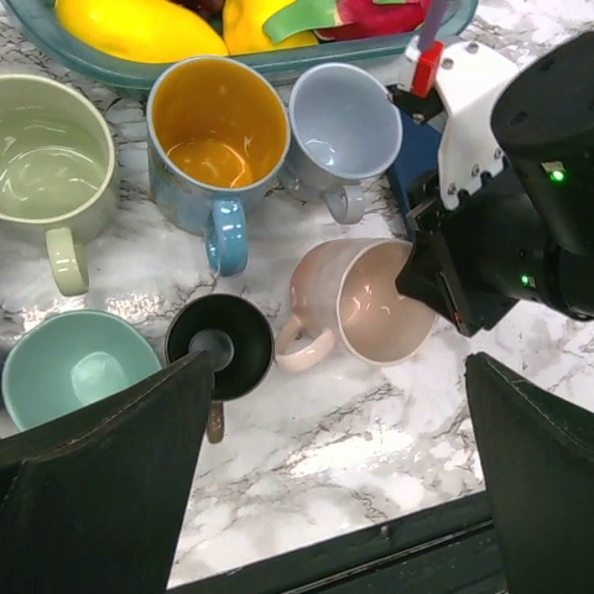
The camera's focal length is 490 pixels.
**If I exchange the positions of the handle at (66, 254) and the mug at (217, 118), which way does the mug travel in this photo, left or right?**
Left.

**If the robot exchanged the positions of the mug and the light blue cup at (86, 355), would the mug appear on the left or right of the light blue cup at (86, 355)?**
Left.

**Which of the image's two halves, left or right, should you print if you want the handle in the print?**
Left.

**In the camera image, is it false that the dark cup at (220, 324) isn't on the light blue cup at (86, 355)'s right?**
Yes.

